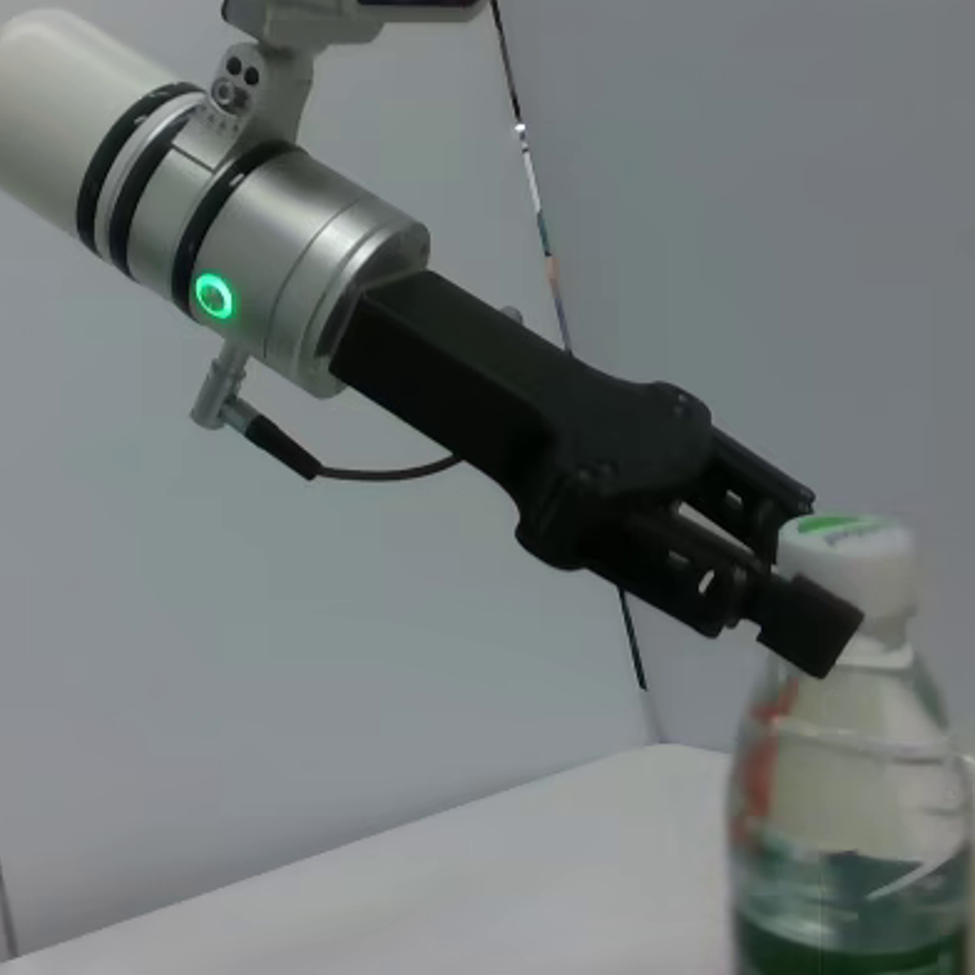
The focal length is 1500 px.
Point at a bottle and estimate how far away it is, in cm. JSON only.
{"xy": [839, 777], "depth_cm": 40.1}
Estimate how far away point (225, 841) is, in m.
0.874
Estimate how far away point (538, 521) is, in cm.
40.8
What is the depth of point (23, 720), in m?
0.842
